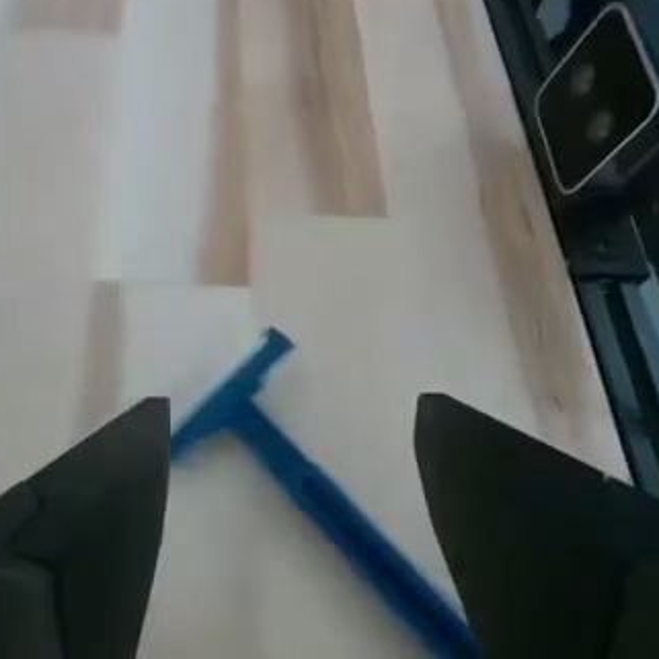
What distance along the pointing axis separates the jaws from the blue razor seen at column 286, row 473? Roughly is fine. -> Approx. 5 cm.
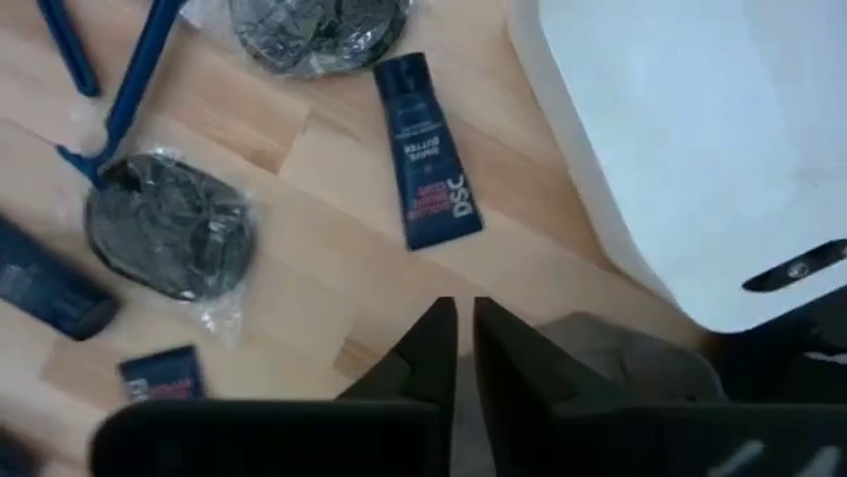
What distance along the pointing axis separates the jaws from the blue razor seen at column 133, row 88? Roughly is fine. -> Approx. 14 cm.
